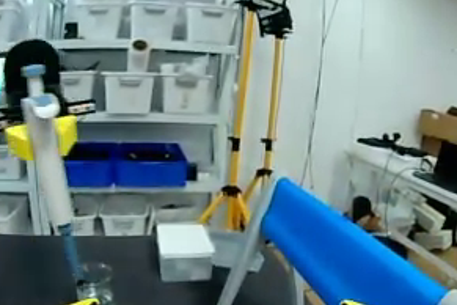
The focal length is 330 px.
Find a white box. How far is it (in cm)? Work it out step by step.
Location: (186, 246)
Edges: (159, 253), (214, 251)
Size in the image = √((214 - 159)² + (253 - 251)²) = 55 px
Physical size ≈ 10.5 cm
Depth = focal length · physical size / size in the image = 330 · 10.5 / 55 = 63.0 cm
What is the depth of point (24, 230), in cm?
194.1
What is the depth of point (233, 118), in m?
2.00
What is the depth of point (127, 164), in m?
1.79
